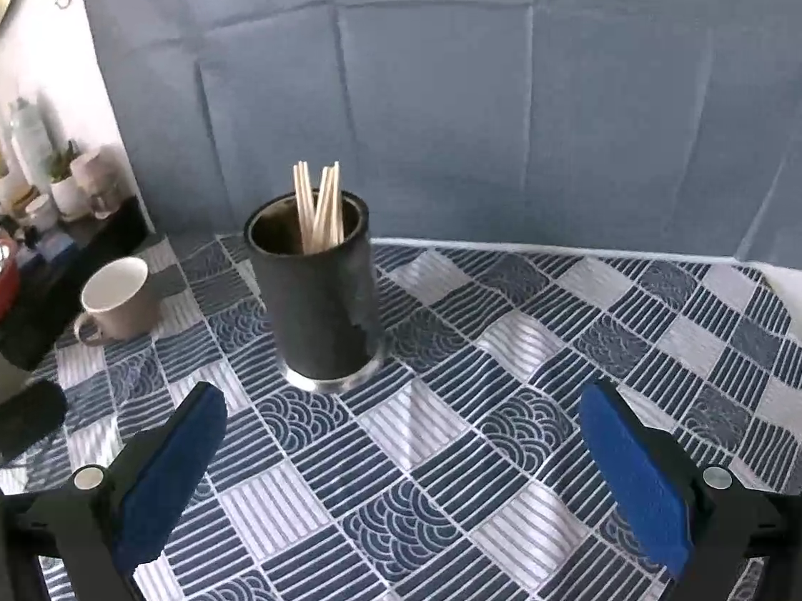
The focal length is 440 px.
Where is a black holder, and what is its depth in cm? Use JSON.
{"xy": [320, 301], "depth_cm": 35.7}
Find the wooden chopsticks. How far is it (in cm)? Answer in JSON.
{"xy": [318, 209], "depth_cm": 39.5}
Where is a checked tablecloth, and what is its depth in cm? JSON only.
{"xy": [470, 473], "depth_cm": 34.2}
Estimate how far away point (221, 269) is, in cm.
58.2
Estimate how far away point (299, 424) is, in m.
0.39
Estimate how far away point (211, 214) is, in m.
0.63
